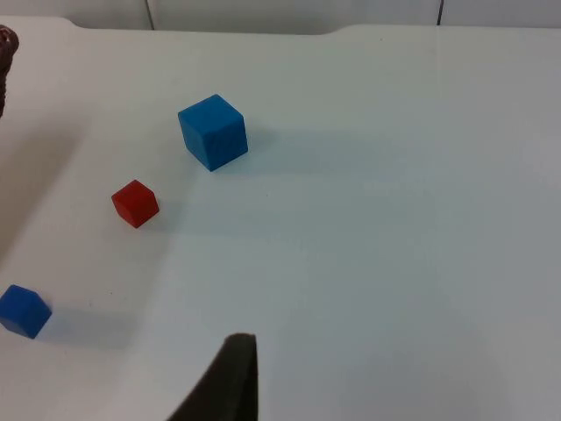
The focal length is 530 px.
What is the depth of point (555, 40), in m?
0.674
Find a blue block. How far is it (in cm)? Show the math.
Location: (213, 127)
Endpoints: (200, 102), (229, 161)
Span in the image = √((229 - 200)² + (161 - 102)²) = 66 px
True span ≈ 6.6 cm
Distance from the camera = focal length · true span / span in the image = 530 · 6.6 / 66 = 53.0 cm
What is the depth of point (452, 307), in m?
0.438
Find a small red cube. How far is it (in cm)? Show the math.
Location: (135, 202)
Endpoints: (124, 186), (147, 219)
Span in the image = √((147 - 124)² + (219 - 186)²) = 40 px
True span ≈ 3.8 cm
Distance from the camera = focal length · true span / span in the image = 530 · 3.8 / 40 = 50.4 cm
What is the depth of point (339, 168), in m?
0.550
